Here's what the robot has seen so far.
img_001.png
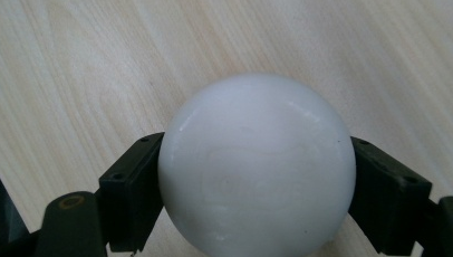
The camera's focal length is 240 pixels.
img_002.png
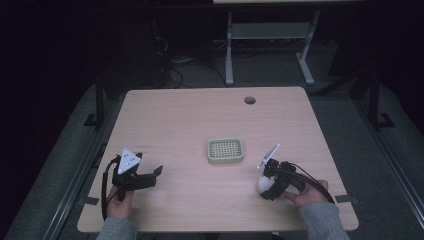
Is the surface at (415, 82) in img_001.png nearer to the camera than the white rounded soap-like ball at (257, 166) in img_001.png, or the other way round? The white rounded soap-like ball at (257, 166) in img_001.png
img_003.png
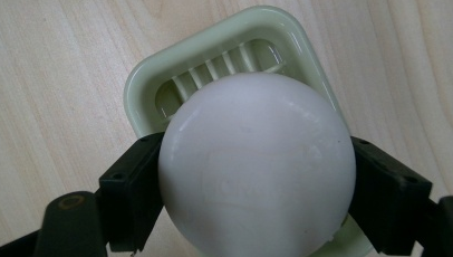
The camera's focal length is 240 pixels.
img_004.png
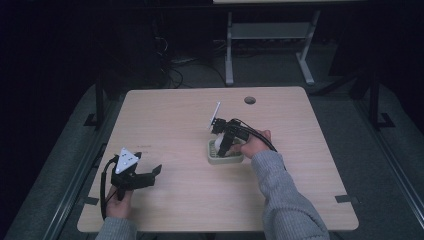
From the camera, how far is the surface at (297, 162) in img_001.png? 65mm
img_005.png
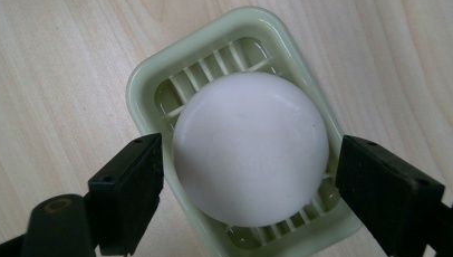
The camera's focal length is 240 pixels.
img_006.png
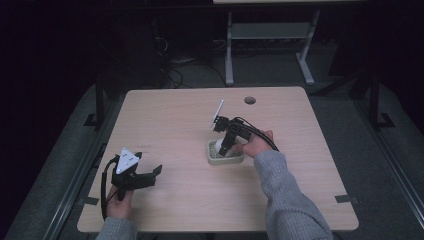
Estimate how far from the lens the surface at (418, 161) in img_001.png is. 113mm
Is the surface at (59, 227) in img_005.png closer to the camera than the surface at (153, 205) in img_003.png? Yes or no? Yes
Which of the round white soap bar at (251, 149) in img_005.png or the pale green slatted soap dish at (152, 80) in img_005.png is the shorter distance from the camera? The round white soap bar
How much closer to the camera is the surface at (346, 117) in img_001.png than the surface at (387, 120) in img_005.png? 29mm
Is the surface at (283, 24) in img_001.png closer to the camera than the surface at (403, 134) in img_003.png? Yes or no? Yes
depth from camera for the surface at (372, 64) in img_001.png 114mm
